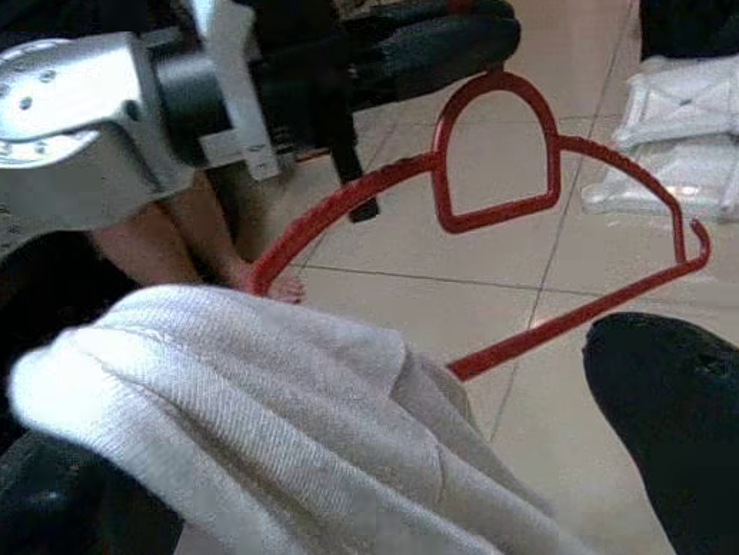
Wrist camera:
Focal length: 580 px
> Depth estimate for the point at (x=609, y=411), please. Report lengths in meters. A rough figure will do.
The camera is separated from the point at (x=609, y=411) by 0.10 m.
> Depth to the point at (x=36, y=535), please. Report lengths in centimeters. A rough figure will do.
From the lens, the point at (x=36, y=535) is about 6 cm away.
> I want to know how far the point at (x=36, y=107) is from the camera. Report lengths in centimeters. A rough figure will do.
The depth of the point at (x=36, y=107) is 21 cm.
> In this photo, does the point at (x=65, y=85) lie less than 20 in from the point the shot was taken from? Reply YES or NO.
YES
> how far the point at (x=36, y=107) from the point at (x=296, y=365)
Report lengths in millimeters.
Taking depth into account, the point at (x=36, y=107) and the point at (x=296, y=365) are 169 mm apart.
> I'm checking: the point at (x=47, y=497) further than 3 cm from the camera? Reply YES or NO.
YES
